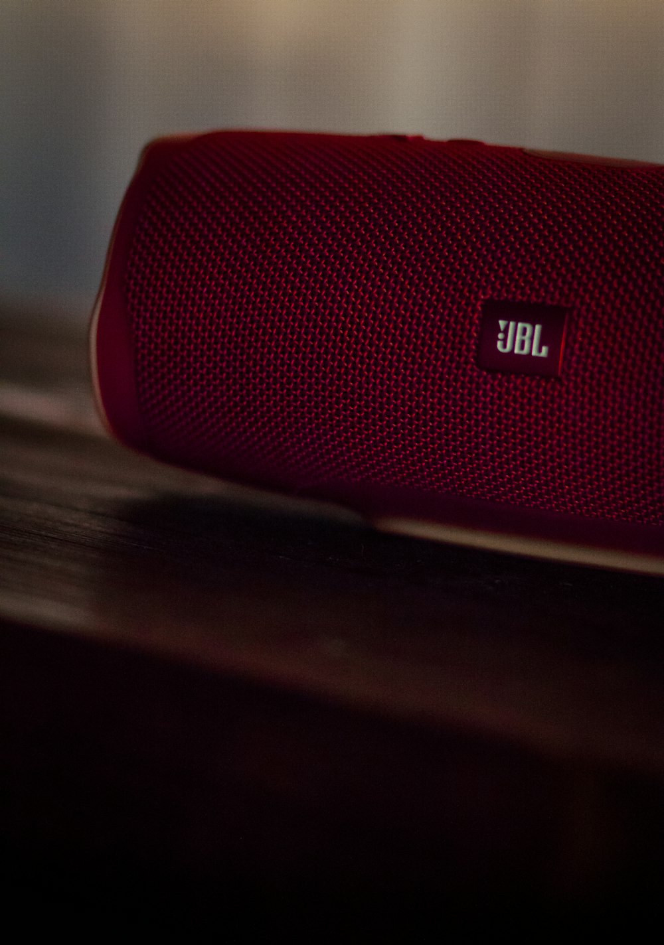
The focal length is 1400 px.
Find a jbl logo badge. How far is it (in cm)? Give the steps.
Pixel: (522, 338)
Edges: (481, 332), (562, 342)
Apparent size = √((562 − 481)² + (342 − 332)²) = 82 px
True size ≈ 2.0 cm
Distance from the camera = focal length × true size ÷ apparent size = 1400 × 2.0 ÷ 82 = 34.1 cm
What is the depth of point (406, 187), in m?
0.363
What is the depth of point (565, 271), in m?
0.341
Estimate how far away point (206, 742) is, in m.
0.301
